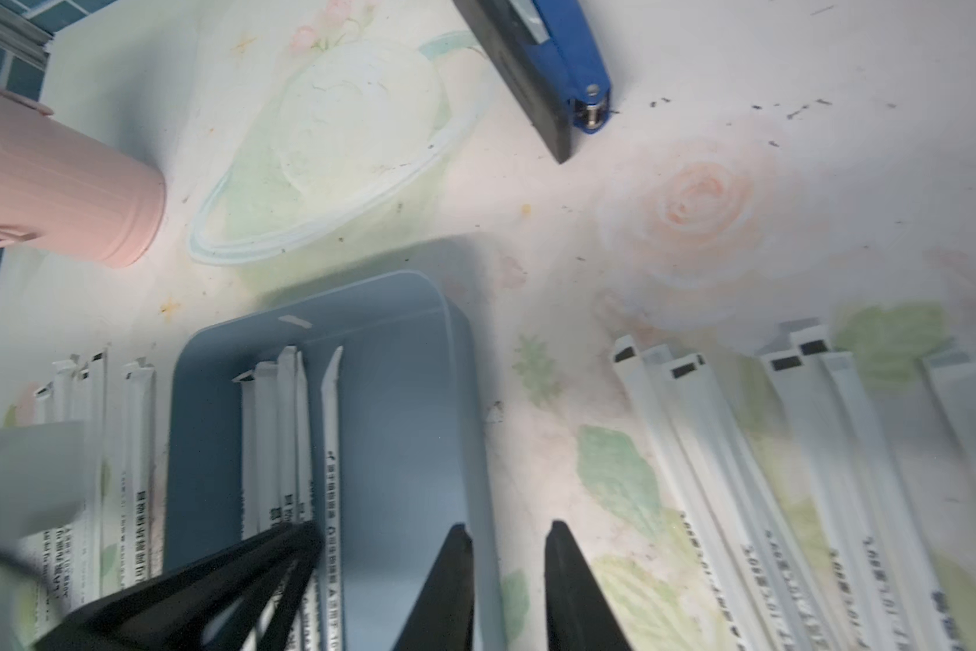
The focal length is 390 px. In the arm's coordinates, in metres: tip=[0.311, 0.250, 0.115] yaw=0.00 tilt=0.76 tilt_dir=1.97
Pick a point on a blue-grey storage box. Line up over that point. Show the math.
Blue-grey storage box: at (414, 477)
Going straight down, the gripper lands at: (575, 473)
Gap right in the picture ≈ -0.088 m
Gap up in the picture ≈ -0.006 m
Picture right, in the arm's axes = (cos(yaw), sin(yaw)) = (cos(0.00), sin(0.00)) = (1.000, 0.000)
Picture up, in the arm's axes = (-sin(yaw), cos(yaw)) = (0.000, 1.000)
Move = gap right × picture right + gap up × picture up = -0.088 × (1.000, 0.000) + (-0.006) × (0.000, 1.000) = (-0.088, -0.006) m
New position = tip + move = (0.311, 0.250) + (-0.088, -0.006) = (0.223, 0.244) m
Distance to move = √((-0.088)² + (-0.006)²) = 0.088 m
Lined up before the move (within 0.02 m)? 0.088 ≥ 0.02, so no
